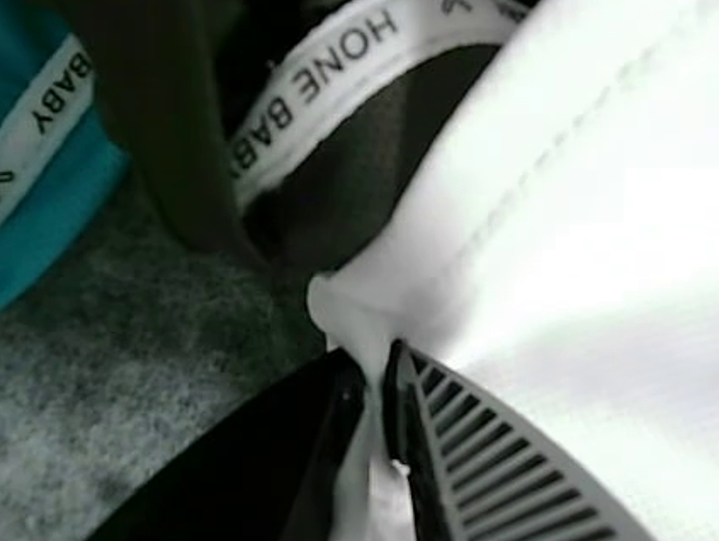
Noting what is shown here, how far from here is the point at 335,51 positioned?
83 mm

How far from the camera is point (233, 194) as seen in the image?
0.262 feet

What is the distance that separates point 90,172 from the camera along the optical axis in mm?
112

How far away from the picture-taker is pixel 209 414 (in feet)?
0.419

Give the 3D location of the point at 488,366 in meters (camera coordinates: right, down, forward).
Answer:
(0.021, 0.015, 0.122)

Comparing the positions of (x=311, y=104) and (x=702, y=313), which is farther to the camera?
(x=702, y=313)

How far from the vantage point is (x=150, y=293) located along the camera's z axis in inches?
4.95

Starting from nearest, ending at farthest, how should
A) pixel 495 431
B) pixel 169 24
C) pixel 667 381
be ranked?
pixel 169 24
pixel 495 431
pixel 667 381

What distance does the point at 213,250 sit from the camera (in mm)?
85

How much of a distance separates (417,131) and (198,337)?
0.186 feet

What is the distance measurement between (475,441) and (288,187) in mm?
40

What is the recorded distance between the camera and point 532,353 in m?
0.121

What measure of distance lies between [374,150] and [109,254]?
0.190 feet

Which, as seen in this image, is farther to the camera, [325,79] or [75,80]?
[75,80]

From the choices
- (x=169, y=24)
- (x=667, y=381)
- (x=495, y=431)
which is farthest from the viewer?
(x=667, y=381)

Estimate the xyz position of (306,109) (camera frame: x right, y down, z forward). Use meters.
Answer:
(-0.006, -0.018, 0.084)

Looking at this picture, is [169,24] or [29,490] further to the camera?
[29,490]

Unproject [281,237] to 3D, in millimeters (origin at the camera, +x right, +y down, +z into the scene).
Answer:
(-9, -4, 86)

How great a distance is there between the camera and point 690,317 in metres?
0.119

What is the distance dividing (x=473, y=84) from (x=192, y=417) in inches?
2.79

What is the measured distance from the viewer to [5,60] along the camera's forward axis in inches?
4.61

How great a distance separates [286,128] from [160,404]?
0.203 feet

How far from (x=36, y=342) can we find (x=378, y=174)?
0.071 m
